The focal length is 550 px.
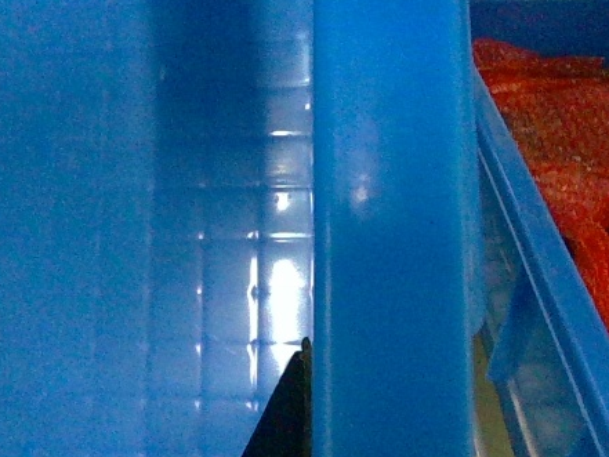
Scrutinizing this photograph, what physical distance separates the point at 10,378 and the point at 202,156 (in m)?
0.116

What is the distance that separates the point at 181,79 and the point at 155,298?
8.7 cm

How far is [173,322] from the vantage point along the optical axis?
0.211 m

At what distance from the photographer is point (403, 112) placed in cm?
6.3

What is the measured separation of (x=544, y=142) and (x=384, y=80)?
46.2 centimetres

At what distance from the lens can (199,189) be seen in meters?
0.214

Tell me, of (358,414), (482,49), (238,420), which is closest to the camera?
(358,414)

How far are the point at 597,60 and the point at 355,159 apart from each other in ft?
1.995

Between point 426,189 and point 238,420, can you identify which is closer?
point 426,189

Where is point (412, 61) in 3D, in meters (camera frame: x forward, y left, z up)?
(0.064, -0.012, 0.019)

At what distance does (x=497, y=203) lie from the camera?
0.294m

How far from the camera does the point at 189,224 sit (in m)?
0.214

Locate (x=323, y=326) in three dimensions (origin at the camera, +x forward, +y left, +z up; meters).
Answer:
(0.062, -0.002, -0.011)

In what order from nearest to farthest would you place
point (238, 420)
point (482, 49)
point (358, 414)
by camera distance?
point (358, 414)
point (238, 420)
point (482, 49)

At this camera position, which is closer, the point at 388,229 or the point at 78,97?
the point at 388,229

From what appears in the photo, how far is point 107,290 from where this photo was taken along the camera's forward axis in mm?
215

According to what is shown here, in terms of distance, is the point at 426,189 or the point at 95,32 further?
the point at 95,32

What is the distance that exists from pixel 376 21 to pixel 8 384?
0.211 meters

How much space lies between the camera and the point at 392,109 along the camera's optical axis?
6.3 centimetres

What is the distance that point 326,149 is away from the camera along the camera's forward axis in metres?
0.063

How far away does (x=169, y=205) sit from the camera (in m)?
0.216

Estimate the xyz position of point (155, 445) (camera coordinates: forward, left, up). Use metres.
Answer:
(0.199, 0.054, -0.079)

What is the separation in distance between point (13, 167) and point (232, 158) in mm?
94
